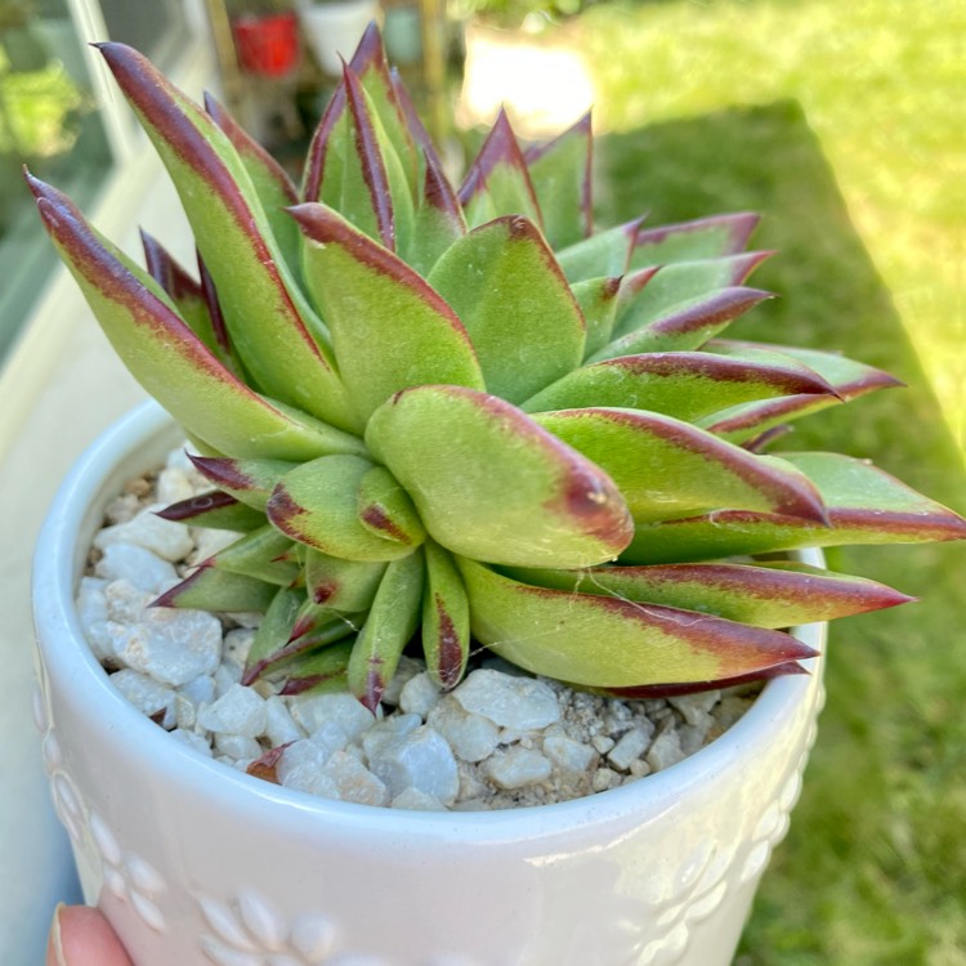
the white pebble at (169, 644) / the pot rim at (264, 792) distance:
4.0 cm
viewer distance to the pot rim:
19.3 cm
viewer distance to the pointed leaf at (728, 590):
20.3 cm
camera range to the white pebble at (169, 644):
22.5 cm
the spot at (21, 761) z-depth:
27.4 cm
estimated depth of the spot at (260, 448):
21.2 cm
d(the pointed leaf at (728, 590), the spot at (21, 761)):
13.5 cm
